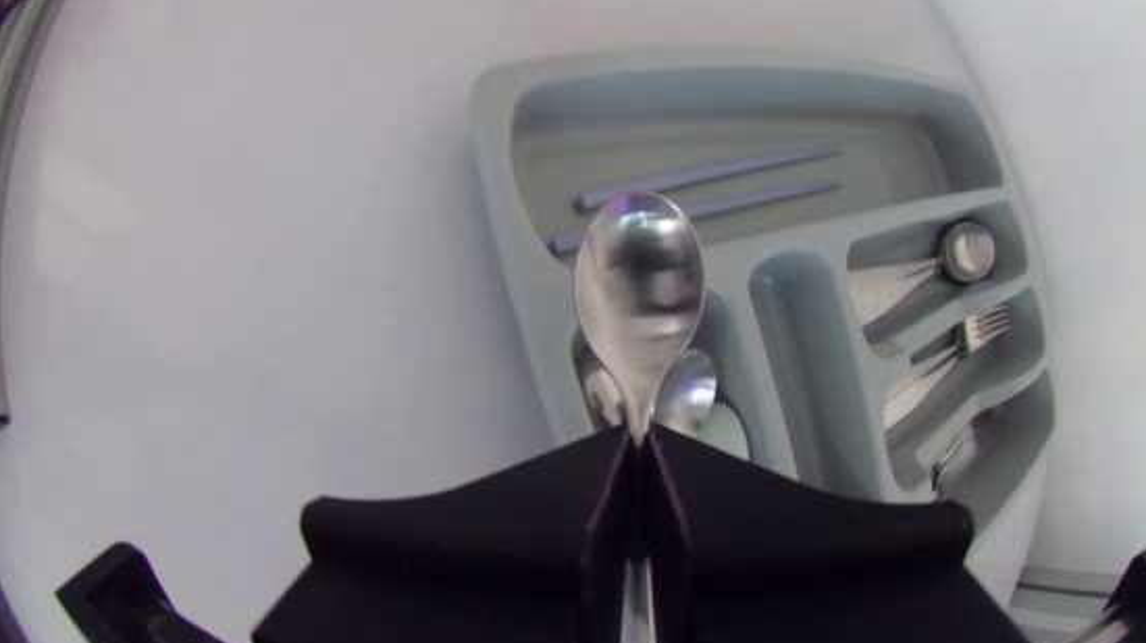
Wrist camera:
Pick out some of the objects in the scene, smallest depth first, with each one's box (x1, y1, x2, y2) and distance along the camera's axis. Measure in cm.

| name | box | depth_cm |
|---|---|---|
| gray chopstick | [547, 179, 842, 256] | 17.6 |
| gray chopstick | [574, 146, 842, 212] | 18.3 |
| gray cutlery tray | [470, 50, 1052, 531] | 19.6 |
| metal measuring spoon | [936, 221, 996, 283] | 28.2 |
| silver fork | [884, 304, 1011, 431] | 28.5 |

